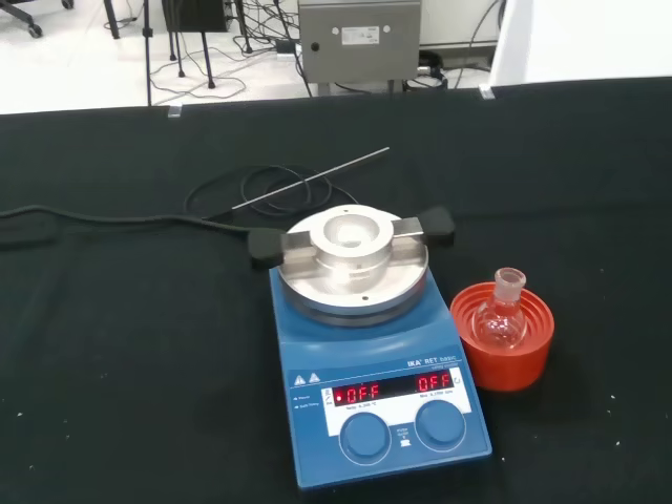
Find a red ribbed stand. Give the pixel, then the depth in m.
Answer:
(508, 371), 0.572 m

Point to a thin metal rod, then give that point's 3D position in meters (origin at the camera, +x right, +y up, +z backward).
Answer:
(315, 176), at (-0.032, 0.102, -0.858)

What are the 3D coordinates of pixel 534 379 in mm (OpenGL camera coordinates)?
(181, -117, -595)

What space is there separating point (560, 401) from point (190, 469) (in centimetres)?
32.8

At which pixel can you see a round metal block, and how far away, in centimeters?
(355,260), 56.1 centimeters

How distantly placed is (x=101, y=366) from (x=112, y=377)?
20 millimetres

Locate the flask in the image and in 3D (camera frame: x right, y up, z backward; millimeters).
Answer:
(500, 318), at (147, -60, -587)

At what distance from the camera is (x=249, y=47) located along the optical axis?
2.87 metres

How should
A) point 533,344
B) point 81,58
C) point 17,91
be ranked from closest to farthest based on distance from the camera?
point 533,344
point 17,91
point 81,58

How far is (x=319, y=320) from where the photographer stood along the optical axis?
1.872 feet

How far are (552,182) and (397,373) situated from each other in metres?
0.42

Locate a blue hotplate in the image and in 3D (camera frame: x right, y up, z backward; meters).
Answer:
(373, 395), at (0.028, -0.118, -0.532)

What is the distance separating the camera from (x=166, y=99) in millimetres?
2557

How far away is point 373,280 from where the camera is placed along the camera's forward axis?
57.0 cm

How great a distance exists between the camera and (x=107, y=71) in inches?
108.47

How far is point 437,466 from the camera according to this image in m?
0.51

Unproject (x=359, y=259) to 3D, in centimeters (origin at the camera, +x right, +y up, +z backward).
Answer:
(1.8, -0.6, -56.0)

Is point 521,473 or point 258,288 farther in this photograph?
point 258,288

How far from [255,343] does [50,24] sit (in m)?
3.10

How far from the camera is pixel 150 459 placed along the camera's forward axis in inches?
21.41

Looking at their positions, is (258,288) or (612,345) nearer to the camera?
(612,345)

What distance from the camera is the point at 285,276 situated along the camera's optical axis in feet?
1.91
